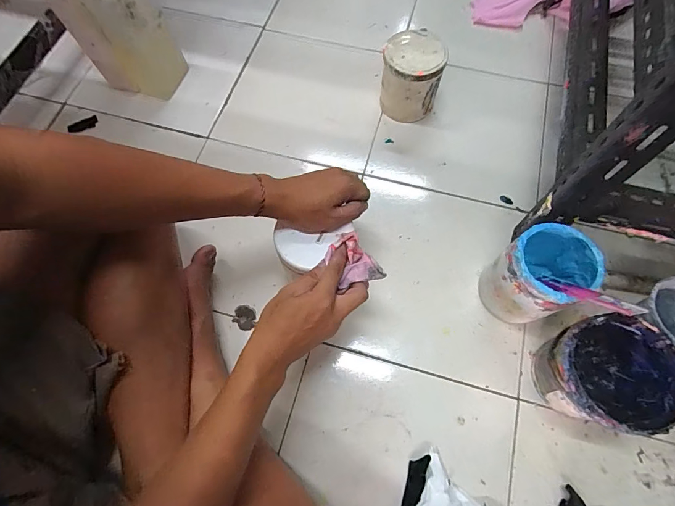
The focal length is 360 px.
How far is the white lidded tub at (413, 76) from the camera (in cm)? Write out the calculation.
Edges: (413, 29), (413, 122)
Physical size ≈ 16.8 cm
Size in pixels = 122 - 29 = 93 px
Distance = focal length · physical size / size in pixels = 360 · 16.8 / 93 = 65.0 cm
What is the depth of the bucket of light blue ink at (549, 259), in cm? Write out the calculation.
Edges: (482, 303), (596, 245)
Physical size ≈ 17.6 cm
Size in pixels = √((596 - 482)² + (303 - 245)²) = 128 px
Distance = focal length · physical size / size in pixels = 360 · 17.6 / 128 = 49.5 cm
